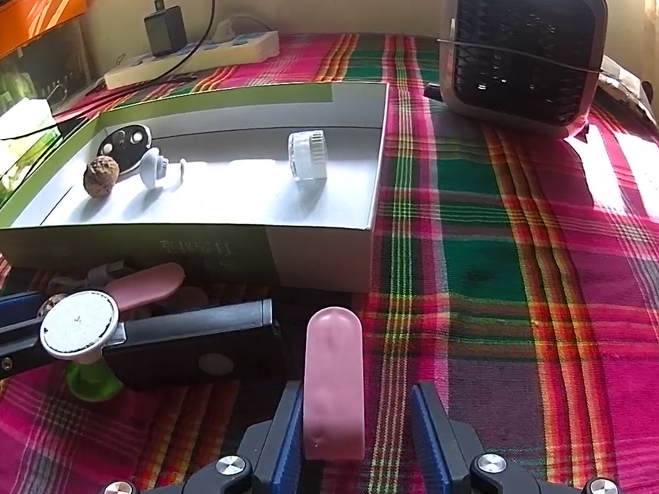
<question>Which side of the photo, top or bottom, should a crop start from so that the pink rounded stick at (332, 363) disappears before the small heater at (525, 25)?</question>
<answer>bottom</answer>
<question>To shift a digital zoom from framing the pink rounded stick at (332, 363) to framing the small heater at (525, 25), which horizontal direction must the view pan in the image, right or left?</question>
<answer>right</answer>
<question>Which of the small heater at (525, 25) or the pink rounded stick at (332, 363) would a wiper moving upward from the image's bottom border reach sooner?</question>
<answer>the pink rounded stick</answer>
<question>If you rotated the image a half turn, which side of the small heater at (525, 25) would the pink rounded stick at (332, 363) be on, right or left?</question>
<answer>right</answer>
